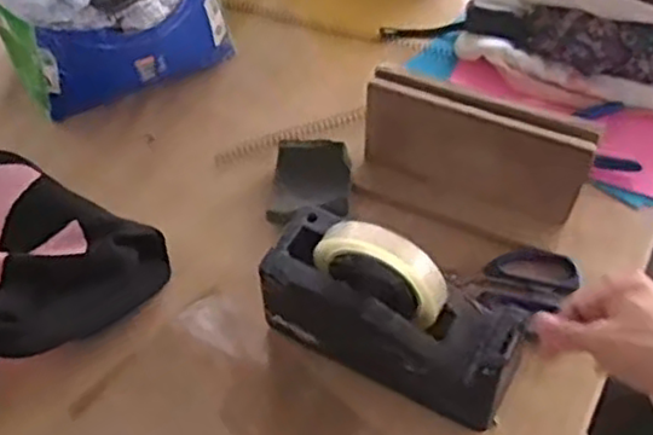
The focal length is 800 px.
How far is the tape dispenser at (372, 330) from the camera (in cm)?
62.0
